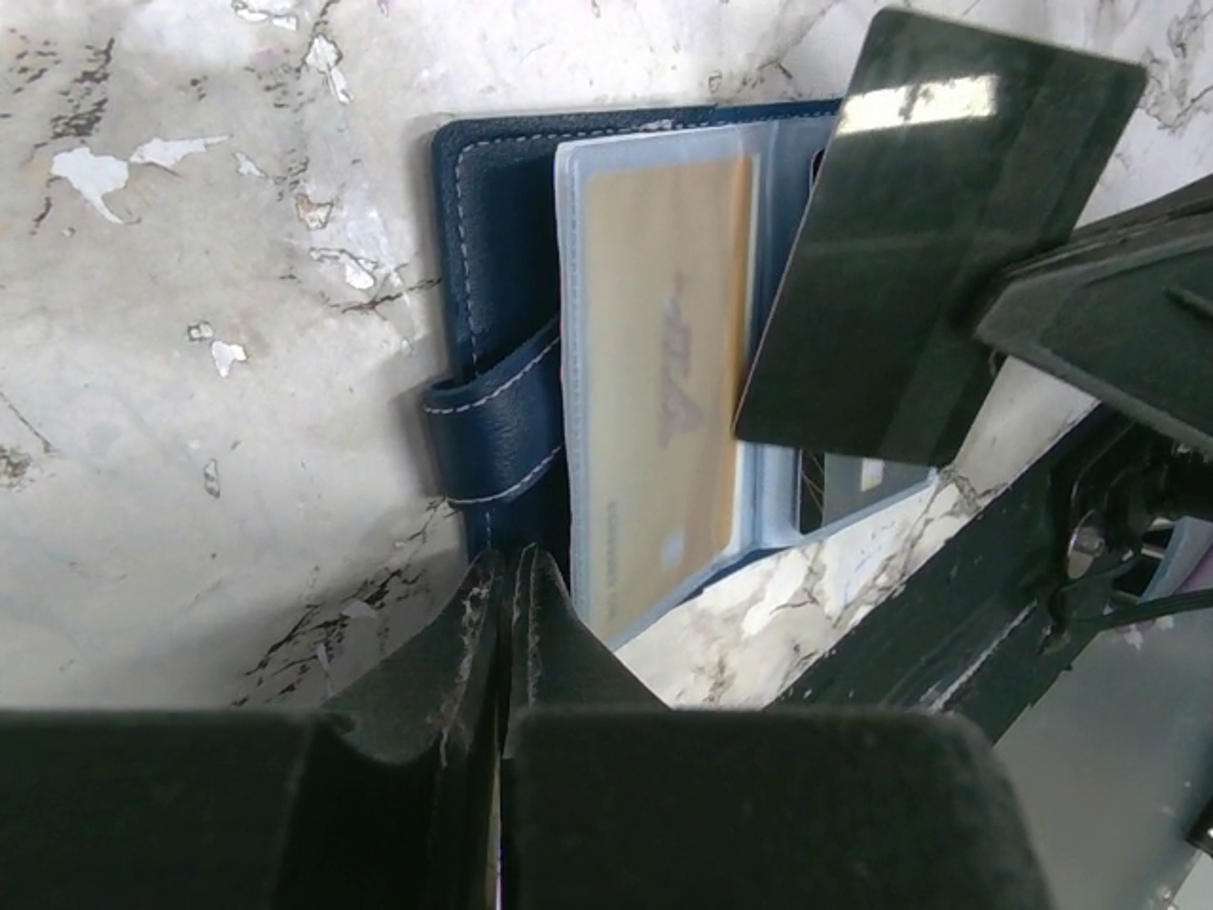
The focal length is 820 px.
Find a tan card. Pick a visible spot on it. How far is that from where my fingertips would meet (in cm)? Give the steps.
Where the fingertips would meet: at (515, 569), depth ≈ 14.9 cm
Tan card: at (668, 217), depth ≈ 14.3 cm
Forward = object depth − fingertip depth = 14.3 − 14.9 = -0.6 cm
Right of the fingertips ≈ 2.7 cm
Down from the fingertips ≈ -6.2 cm
Straight-line distance = √(forward² + right² + down²) = √((-0.6)² + 2.7² + (-6.2)²) = 6.8 cm
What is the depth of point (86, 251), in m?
0.103
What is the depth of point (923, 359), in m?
0.170
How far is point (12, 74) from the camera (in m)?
0.094
